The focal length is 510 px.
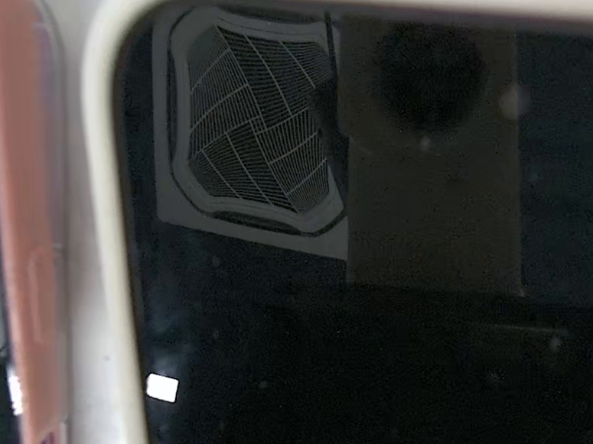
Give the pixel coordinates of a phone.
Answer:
(441,327)

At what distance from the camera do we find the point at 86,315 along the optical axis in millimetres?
128

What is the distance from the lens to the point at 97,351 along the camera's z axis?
0.130m

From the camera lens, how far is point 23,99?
0.102 m

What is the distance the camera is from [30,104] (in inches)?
4.13

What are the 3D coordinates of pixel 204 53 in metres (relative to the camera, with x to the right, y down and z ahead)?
(-0.010, -0.018, 0.066)

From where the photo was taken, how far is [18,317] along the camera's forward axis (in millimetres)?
106

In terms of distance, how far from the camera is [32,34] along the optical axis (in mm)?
103

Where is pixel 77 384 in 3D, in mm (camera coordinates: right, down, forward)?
(-53, 39, 133)

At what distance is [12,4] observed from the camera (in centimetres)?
9.9

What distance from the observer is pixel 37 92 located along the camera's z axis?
107 mm
